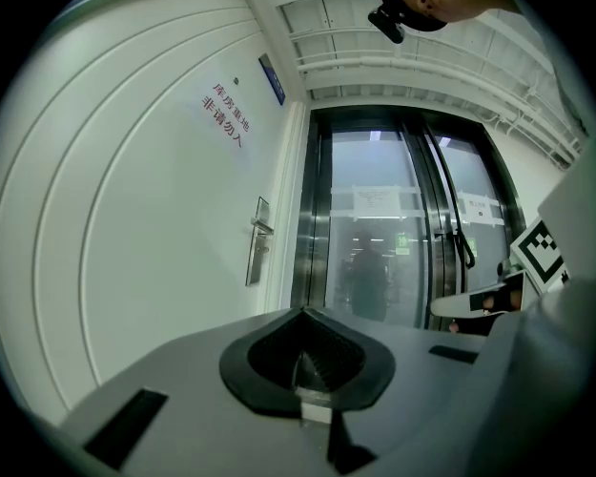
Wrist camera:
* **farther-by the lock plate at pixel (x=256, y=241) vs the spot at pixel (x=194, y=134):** 262 mm
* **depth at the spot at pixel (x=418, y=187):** 794 mm
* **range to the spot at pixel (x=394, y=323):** 675 mm
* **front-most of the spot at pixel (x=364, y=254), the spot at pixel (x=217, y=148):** the spot at pixel (x=217, y=148)
